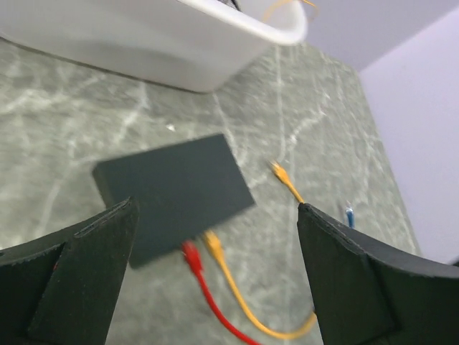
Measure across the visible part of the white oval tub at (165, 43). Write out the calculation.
Real size: about 23.8 cm
Opposite edges: (24, 46), (271, 46)
Apparent size = 271 - 24 = 247 px
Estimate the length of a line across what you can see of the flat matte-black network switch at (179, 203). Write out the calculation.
Real size: about 9.8 cm
Opposite edges: (156, 149), (194, 237)
Apparent size = sqrt((194 - 156)^2 + (237 - 149)^2) = 96 px
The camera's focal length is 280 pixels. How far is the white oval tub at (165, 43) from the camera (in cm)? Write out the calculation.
Depth = focal length * real size / apparent size = 280 * 23.8 / 247 = 27.0 cm
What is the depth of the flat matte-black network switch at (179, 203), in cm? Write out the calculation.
Depth = focal length * real size / apparent size = 280 * 9.8 / 96 = 28.6 cm
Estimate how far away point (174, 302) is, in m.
0.270
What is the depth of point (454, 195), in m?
0.613
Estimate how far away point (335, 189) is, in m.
0.509
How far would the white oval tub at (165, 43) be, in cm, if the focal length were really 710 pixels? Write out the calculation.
Depth = focal length * real size / apparent size = 710 * 23.8 / 247 = 68.4 cm
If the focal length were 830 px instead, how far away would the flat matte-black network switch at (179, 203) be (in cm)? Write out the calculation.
Depth = focal length * real size / apparent size = 830 * 9.8 / 96 = 84.7 cm
